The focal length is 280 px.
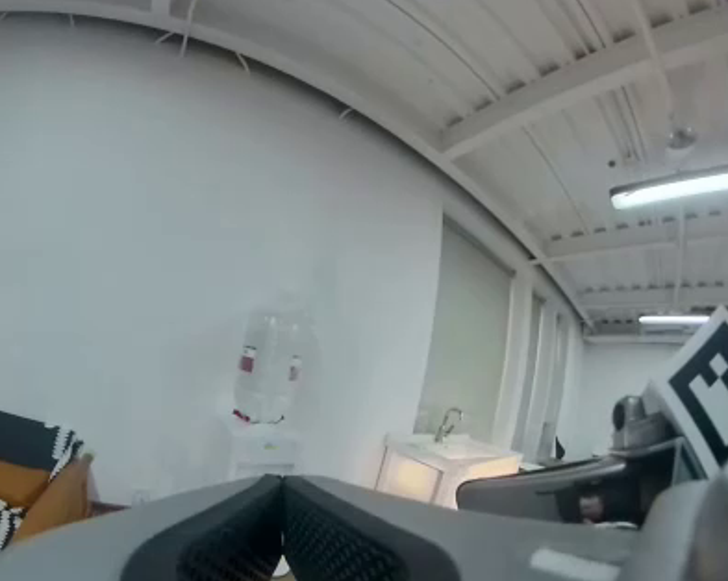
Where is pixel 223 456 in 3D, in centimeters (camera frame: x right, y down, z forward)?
(-50.6, 62.6, 83.6)

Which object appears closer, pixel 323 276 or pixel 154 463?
pixel 154 463

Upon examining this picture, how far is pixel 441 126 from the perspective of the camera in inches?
85.45

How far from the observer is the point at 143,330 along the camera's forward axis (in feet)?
2.92

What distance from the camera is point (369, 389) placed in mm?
1598

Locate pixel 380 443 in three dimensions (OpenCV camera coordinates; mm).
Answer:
(143, 937, 1610)

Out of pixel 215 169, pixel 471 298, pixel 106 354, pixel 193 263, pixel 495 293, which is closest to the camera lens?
pixel 106 354

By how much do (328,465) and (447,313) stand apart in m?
1.64

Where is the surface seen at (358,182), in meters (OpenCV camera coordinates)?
(-0.016, -0.691, 1.800)

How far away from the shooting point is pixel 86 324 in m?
0.74

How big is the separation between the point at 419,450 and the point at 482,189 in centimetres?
219.9

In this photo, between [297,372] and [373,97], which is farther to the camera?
[373,97]

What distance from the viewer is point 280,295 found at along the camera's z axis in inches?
52.04

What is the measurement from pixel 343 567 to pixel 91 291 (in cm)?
128.7

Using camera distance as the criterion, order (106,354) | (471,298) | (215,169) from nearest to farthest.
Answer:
(106,354), (215,169), (471,298)

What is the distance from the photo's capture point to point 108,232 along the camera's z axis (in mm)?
857

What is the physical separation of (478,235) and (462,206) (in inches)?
20.12

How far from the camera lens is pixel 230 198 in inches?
48.78

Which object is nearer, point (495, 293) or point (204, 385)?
point (204, 385)

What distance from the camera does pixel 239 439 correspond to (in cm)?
80.3

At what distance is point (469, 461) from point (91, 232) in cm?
231.0

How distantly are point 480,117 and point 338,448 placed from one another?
7.846 ft

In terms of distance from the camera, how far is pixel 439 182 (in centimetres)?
246.1
